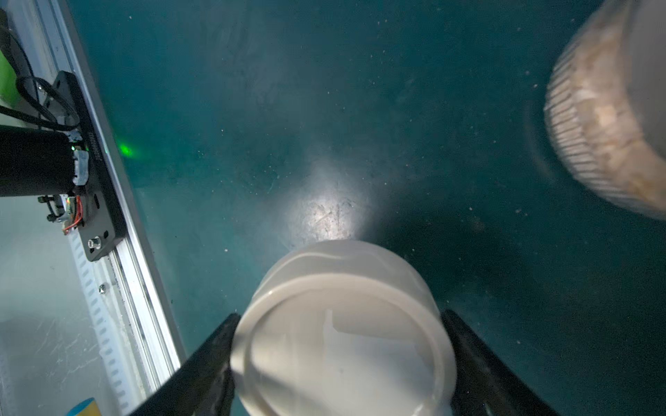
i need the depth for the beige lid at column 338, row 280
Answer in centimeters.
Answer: 7cm
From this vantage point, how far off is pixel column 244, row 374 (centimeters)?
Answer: 8cm
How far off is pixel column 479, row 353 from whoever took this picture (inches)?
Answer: 3in
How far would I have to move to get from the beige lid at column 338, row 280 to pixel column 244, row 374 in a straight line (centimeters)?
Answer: 5cm
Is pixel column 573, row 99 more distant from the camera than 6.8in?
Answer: nope
